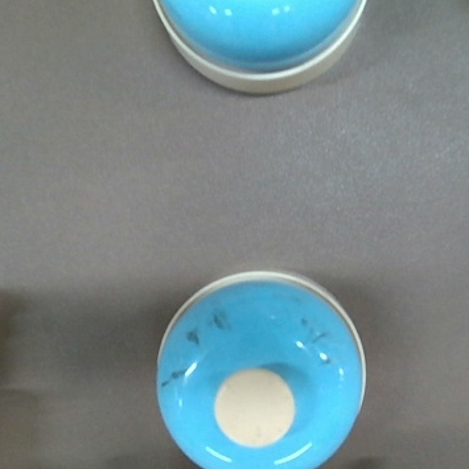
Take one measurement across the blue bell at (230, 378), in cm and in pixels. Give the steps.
Physical span ≈ 5.6 cm
Edges: (157, 378), (363, 378)
Apparent span = 363 − 157 = 206 px
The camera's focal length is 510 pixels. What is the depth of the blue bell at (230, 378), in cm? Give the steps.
Depth = focal length × physical span ÷ apparent span = 510 × 5.6 ÷ 206 = 13.9 cm
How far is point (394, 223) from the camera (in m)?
0.159
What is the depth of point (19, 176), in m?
0.158
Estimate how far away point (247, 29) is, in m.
0.128
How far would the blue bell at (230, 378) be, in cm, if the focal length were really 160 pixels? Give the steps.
Depth = focal length × physical span ÷ apparent span = 160 × 5.6 ÷ 206 = 4.3 cm
